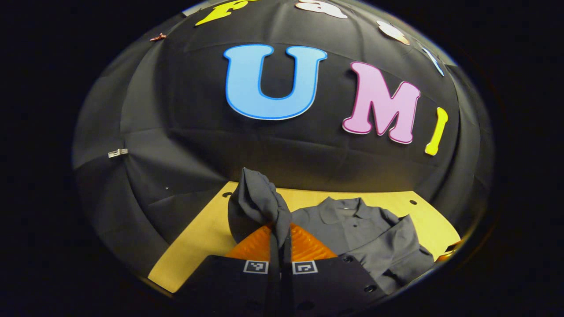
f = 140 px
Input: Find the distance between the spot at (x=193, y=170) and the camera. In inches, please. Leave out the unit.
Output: 21.2
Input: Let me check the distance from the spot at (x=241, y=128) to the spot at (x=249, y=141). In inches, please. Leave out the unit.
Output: 2.4
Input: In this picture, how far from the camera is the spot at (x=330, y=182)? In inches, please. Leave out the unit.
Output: 22.5
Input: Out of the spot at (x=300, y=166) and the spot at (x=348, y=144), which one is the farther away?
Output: spot at (x=300, y=166)
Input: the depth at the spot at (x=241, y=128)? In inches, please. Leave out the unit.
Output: 17.9
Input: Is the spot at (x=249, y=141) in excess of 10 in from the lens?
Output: yes
